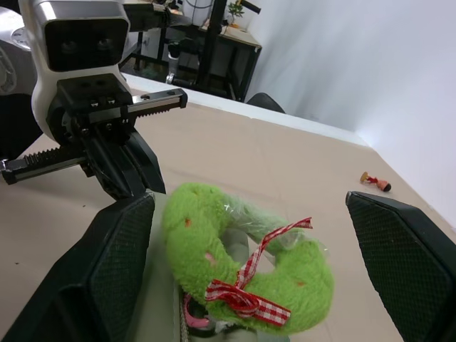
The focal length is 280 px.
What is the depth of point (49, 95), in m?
0.165
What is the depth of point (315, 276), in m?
0.114
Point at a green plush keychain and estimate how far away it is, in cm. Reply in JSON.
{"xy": [282, 302], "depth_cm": 10.4}
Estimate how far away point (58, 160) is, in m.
0.166
